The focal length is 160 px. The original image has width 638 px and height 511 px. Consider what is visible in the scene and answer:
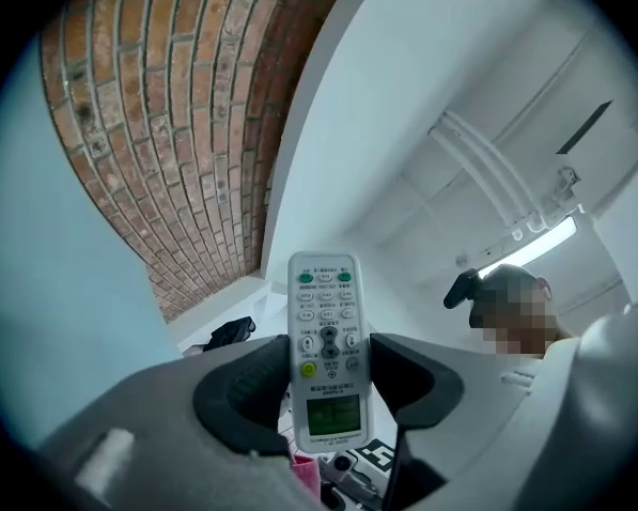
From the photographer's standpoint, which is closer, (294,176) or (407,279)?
(294,176)

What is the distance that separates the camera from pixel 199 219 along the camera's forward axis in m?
0.63

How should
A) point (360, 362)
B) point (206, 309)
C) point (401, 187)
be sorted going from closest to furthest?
point (360, 362)
point (206, 309)
point (401, 187)

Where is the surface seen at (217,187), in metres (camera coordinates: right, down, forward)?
(-0.417, -0.277, 0.576)

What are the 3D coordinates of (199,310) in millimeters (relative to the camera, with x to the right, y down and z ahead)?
(-1072, 487, 1224)

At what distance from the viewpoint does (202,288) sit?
1102 millimetres

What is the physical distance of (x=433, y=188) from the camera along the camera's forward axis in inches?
65.04

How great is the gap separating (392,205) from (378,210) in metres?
0.24

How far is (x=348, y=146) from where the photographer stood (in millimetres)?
711

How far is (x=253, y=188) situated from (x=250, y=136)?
27.4cm

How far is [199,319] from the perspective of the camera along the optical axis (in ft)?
3.93

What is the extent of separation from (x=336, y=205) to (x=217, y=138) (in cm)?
102.6

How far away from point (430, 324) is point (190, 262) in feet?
10.21

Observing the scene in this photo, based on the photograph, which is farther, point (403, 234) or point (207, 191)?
point (403, 234)

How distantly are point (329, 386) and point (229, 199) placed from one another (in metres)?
0.80

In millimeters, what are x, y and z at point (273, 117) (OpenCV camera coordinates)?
(-173, -504, 473)

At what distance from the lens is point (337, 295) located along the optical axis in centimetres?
9.0

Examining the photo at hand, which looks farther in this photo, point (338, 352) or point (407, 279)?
point (407, 279)

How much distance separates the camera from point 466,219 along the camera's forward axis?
1.52 meters

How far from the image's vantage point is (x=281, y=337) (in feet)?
0.27

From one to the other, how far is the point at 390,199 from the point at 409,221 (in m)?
0.43

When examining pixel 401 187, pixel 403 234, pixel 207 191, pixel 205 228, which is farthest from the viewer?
pixel 403 234

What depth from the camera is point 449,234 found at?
1766mm
